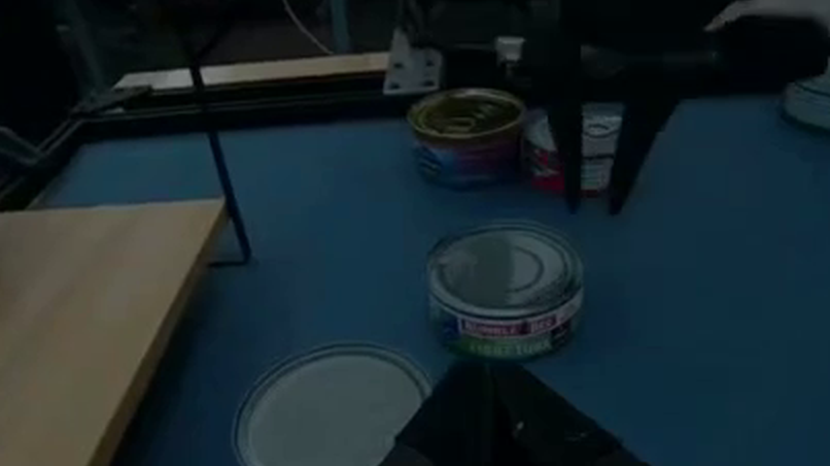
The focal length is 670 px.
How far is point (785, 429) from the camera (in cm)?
29.2
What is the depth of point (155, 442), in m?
0.315
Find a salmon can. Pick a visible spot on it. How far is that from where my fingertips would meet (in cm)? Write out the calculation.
Where the fingertips would meet: at (499, 396), depth ≈ 11.0 cm
Salmon can: at (466, 120), depth ≈ 50.1 cm
Ahead = object depth − fingertip depth = 50.1 − 11.0 = 39.1 cm
Right of the fingertips ≈ 1.2 cm
Down from the fingertips ≈ -13.8 cm
Distance = √(ahead² + right² + down²) = √(39.1² + 1.2² + (-13.8)²) = 41.5 cm
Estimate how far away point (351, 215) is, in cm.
46.7
